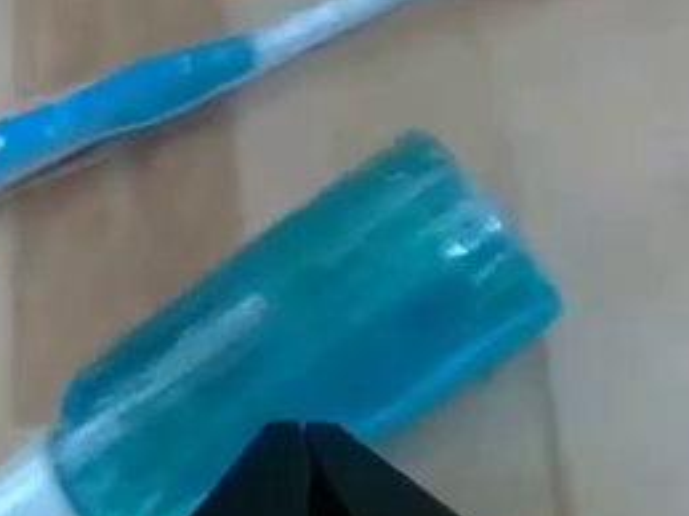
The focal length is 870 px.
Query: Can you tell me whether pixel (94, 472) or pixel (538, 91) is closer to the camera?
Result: pixel (94, 472)
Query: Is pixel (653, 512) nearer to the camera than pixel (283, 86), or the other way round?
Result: pixel (653, 512)
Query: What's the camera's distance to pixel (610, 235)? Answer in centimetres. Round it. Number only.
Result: 13
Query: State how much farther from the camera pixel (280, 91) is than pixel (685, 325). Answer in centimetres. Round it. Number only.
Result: 3
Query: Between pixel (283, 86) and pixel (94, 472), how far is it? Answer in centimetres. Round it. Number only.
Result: 7
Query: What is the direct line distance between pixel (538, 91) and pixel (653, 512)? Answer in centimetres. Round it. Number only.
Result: 6
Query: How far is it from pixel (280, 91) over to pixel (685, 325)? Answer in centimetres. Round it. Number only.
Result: 7
